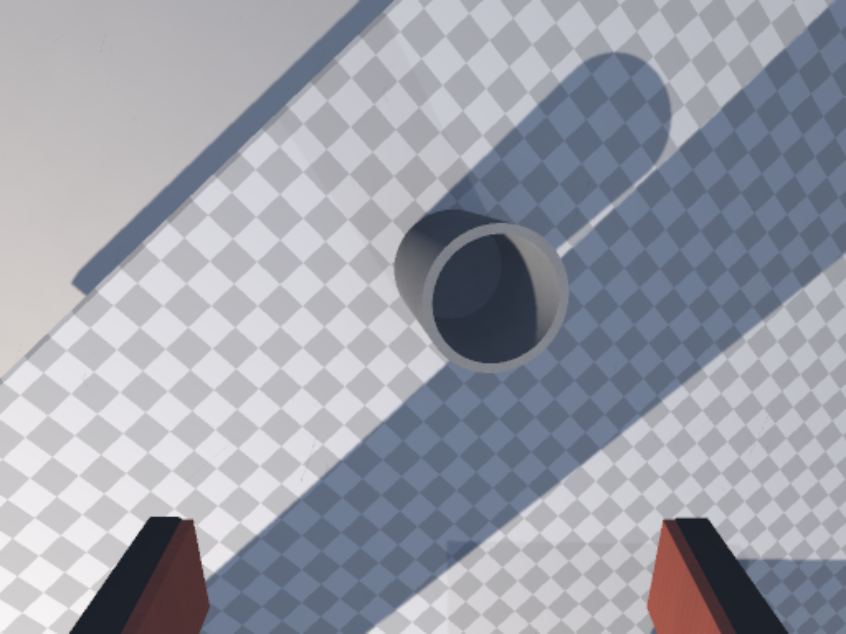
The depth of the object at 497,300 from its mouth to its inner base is 5.6 centimetres.
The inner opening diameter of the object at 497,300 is 4.4 centimetres.
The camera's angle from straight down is 19°.
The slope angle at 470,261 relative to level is 0°.
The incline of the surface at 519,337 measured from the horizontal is 89°.
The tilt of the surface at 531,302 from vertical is 1°.
